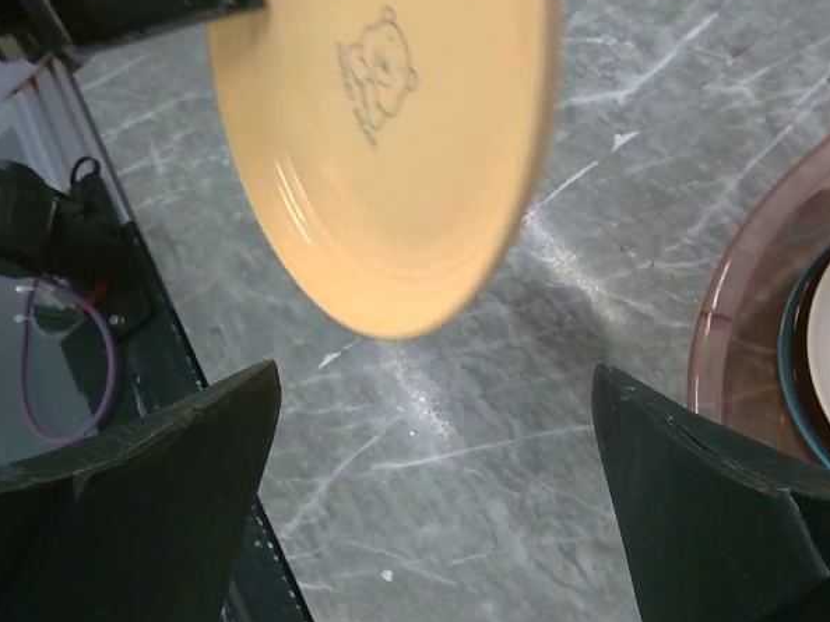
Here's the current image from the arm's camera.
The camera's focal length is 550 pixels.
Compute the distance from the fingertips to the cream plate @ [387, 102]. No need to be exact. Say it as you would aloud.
eleven centimetres
